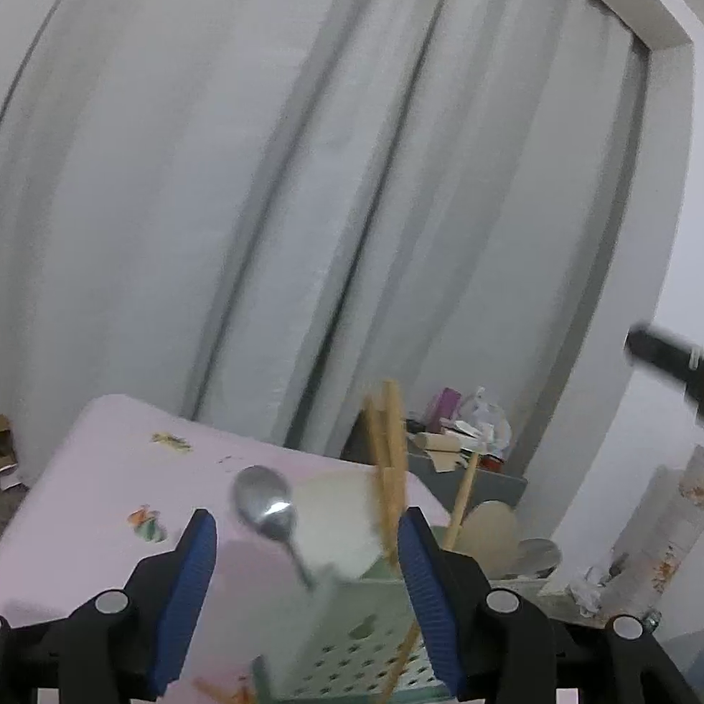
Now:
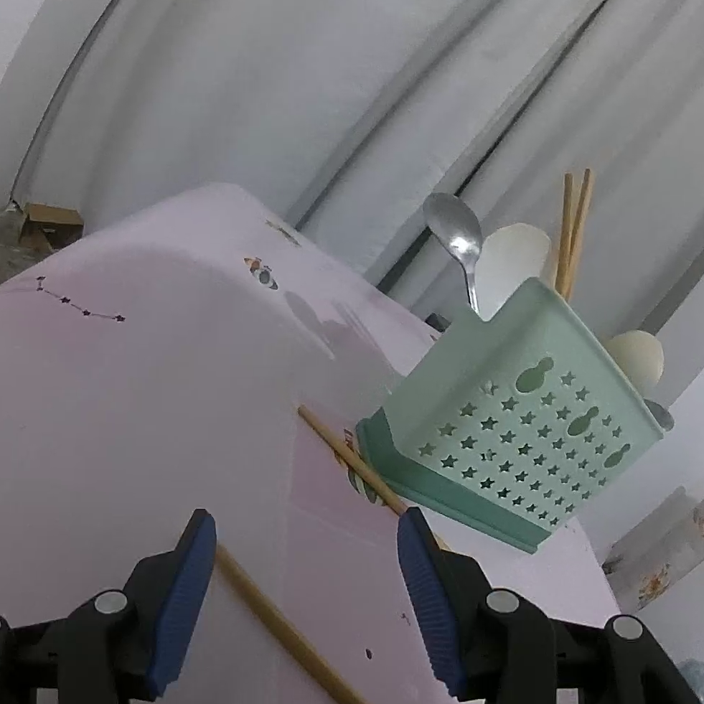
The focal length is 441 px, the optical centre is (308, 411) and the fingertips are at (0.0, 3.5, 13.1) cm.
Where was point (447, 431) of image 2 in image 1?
[310, 678]
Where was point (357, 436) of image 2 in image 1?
[253, 675]
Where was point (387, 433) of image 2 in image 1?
[269, 678]
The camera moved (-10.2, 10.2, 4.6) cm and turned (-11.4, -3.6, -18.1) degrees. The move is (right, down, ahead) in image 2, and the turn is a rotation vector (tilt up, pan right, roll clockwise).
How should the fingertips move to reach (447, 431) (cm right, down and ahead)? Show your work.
In image 1: (310, 678)
Lens distortion: too large to triangulate
Depth by eye: about 22.7 cm
Right of the camera: about 7.4 cm
Down from the camera: about 1.1 cm
From the fingertips = (right, down, depth) - fingertips = (7.4, 1.1, 22.7) - (0.0, 3.5, 13.1) = (7.4, -2.4, 9.6) cm
Between the fingers? no
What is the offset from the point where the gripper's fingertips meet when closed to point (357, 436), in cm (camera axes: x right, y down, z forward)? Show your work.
In image 1: (253, 675)
Lens distortion: too large to triangulate
Depth by eye: about 26.7 cm
Right of the camera = (x - centre x) * depth / focal length = (357 - 308) * 26.7 / 441 = 3.0 cm
Down from the camera = (y - centre y) * depth / focal length = (436 - 411) * 26.7 / 441 = 1.5 cm
From the fingertips = (right, down, depth) - fingertips = (3.0, 1.5, 26.7) - (0.0, 3.5, 13.1) = (3.0, -2.0, 13.6) cm
Between the fingers? no
